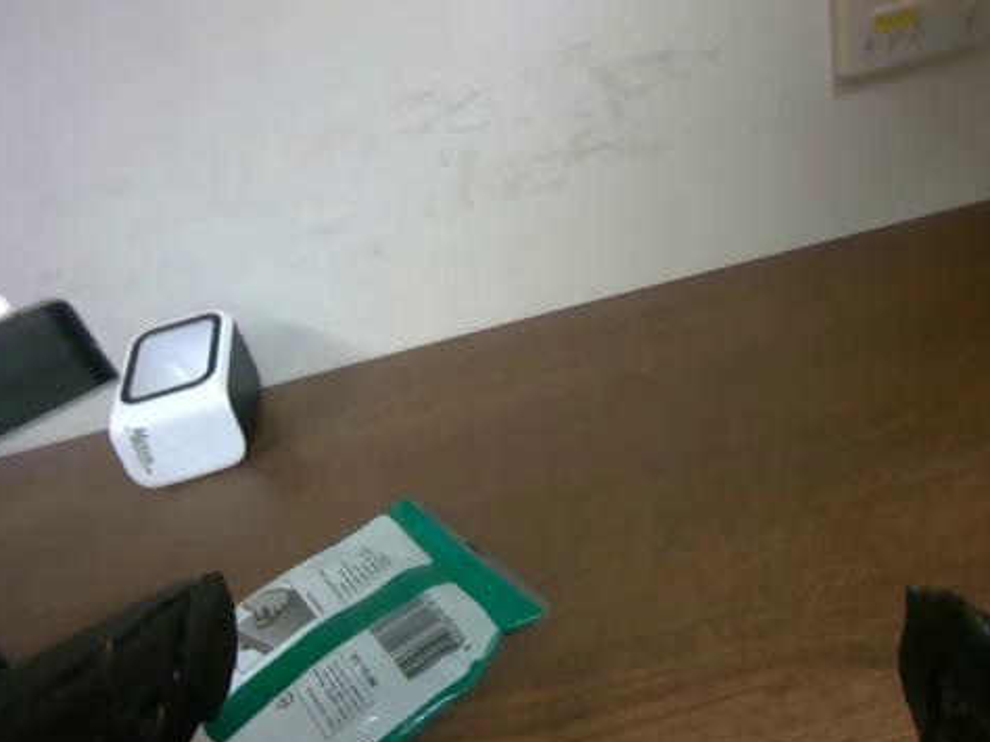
Is the packet sitting left or right of the fingertips? Use a full sentence. -> Relative to my fingers, the packet is on my left.
What is the up/down distance the TCP must travel in the tool frame to align with the packet (centimetres)? Use a full sentence. -> In the gripper frame, the vertical correction needed to align with the packet is 16.7 cm down.
How far ahead along the tool axis is the packet from the TCP (centimetres)? Use a full sentence. -> The approach-axis offset between the TCP and the packet is 16.1 cm.
